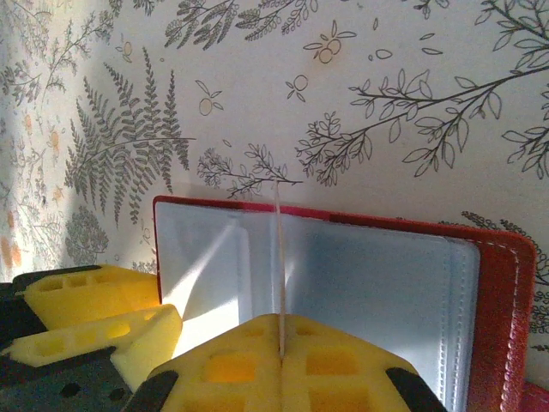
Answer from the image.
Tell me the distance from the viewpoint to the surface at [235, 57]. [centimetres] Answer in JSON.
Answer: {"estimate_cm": 13.8}
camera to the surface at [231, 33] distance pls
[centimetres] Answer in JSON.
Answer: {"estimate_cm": 13.8}
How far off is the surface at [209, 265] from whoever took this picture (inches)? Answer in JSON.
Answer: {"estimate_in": 5.8}
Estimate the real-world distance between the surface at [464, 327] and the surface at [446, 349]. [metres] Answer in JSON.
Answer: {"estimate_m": 0.009}
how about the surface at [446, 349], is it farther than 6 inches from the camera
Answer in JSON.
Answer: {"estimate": false}
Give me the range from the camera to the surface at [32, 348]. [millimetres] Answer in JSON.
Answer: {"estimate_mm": 124}
